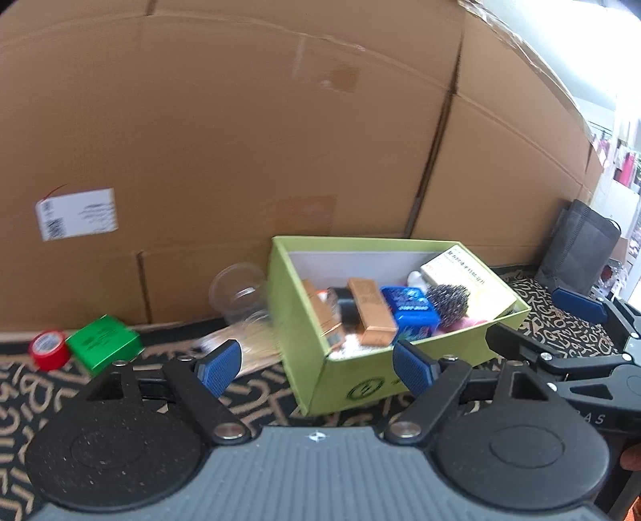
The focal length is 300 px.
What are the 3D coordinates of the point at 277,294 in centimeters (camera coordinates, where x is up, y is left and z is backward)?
(-2.2, 4.1, -29.9)

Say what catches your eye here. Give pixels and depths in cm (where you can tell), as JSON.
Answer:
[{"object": "blurred clear cup", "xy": [240, 294]}, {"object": "green box", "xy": [299, 320], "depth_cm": 24.0}]

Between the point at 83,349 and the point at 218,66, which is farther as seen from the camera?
the point at 83,349

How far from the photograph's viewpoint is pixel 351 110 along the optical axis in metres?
0.263

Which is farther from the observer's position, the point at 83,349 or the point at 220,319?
the point at 220,319

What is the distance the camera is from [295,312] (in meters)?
0.248

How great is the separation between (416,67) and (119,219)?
33.8 centimetres

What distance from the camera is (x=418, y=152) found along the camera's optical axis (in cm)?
33.0

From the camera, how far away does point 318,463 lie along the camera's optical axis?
50 millimetres

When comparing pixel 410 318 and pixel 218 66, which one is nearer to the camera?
pixel 218 66

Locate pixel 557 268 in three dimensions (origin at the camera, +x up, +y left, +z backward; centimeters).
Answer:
(1.0, -58.3, -55.5)

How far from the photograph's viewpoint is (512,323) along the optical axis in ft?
0.935

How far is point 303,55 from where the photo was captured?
21.1cm

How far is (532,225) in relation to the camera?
1.810ft

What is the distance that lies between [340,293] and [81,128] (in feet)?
0.928

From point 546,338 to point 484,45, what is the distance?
474 mm

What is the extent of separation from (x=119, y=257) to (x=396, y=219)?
1.070 ft

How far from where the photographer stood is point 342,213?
331 mm
